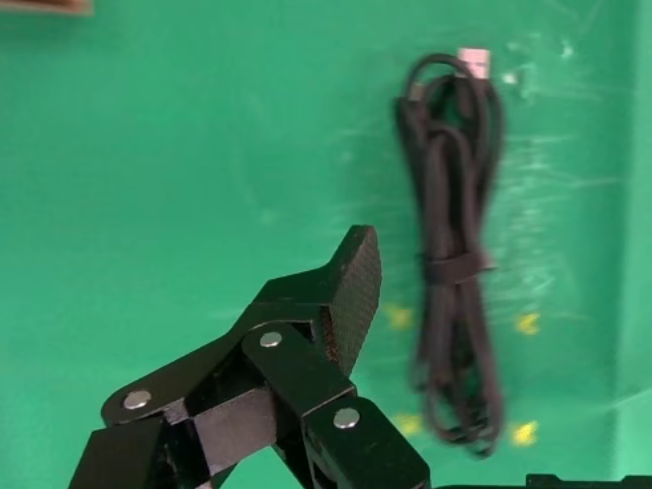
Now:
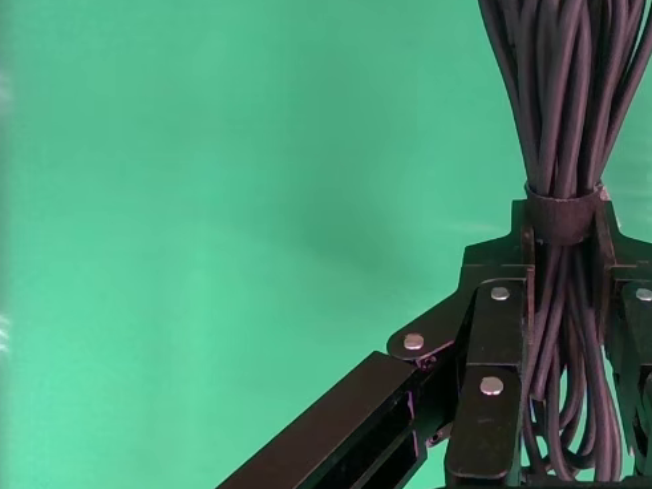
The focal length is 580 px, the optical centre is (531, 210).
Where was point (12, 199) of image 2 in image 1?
out of view
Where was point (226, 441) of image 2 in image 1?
out of view
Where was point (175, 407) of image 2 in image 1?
out of view
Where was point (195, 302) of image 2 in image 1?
hidden
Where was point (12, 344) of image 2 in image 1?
out of view
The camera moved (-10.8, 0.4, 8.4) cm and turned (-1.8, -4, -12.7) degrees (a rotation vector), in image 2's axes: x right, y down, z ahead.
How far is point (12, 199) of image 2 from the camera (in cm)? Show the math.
Match in image 1: out of view, so can't triangulate
Depth by eye ≈ 24.9 cm
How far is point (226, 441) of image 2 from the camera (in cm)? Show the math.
Match in image 1: out of view, so can't triangulate
Depth by eye ≈ 26.5 cm
